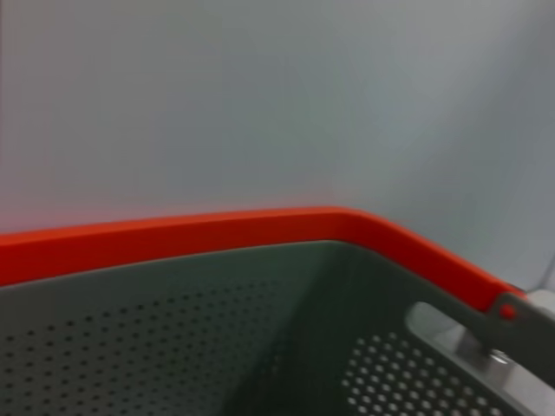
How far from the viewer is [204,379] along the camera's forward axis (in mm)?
373

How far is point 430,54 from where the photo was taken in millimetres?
396

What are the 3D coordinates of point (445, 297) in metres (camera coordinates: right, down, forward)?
(0.115, 0.057, 0.353)

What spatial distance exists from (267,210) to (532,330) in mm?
176

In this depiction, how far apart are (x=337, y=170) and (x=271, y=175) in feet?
0.21

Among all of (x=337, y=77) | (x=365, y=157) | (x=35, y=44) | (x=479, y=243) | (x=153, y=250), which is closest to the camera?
(x=35, y=44)

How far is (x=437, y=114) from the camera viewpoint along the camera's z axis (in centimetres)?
43.8

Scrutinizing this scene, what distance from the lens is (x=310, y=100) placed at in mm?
339

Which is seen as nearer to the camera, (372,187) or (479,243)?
(372,187)

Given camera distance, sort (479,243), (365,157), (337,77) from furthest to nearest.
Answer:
(479,243) > (365,157) > (337,77)

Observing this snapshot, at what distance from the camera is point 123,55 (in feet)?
0.83

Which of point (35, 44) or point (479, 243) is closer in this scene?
point (35, 44)

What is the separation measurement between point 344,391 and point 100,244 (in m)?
0.23

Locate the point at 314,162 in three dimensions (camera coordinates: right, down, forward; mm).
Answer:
(29, -34, 367)

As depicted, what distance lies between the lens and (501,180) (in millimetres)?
575

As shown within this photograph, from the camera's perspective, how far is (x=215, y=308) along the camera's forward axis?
1.136ft

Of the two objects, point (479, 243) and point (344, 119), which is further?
point (479, 243)

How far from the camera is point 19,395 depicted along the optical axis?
0.29 metres

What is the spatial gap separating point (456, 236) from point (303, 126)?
0.29m

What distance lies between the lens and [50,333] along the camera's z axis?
280 millimetres

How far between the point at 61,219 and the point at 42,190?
0.02 m

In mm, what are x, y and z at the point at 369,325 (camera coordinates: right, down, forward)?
(73, 85, 395)

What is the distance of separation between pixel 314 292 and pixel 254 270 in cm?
6.5
